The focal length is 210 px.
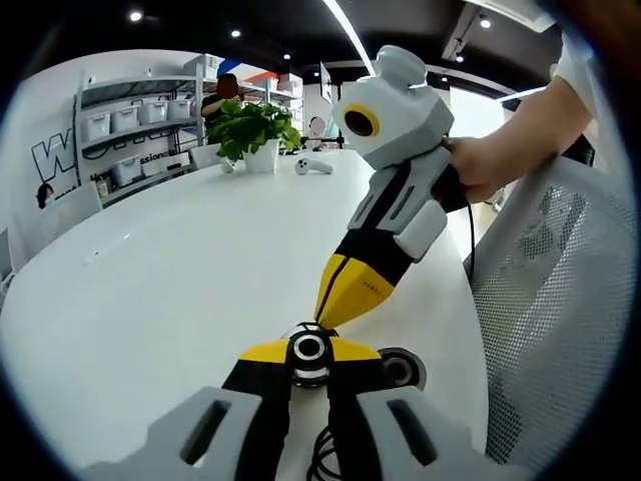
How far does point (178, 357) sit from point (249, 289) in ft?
0.32

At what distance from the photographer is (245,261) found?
0.791 feet

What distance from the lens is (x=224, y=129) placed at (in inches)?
24.60

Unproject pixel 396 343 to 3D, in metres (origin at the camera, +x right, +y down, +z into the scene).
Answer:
(0.061, 0.076, 0.142)

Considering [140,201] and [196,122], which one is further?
[196,122]

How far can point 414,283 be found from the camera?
202 mm

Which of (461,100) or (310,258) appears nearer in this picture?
(310,258)

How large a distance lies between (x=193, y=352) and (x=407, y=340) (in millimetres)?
167

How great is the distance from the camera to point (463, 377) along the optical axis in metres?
0.10

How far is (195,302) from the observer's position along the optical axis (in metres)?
0.18

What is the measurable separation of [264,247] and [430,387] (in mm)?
238

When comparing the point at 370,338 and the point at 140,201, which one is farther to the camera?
the point at 140,201

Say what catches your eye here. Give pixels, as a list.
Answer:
- light strip [348,27]

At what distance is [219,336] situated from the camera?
0.15 meters

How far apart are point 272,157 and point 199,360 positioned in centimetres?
75.0

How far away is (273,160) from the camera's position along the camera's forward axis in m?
0.76

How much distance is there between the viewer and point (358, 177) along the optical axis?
644 millimetres

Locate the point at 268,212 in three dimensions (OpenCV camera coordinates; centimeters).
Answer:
(-8.7, -5.7, 37.7)
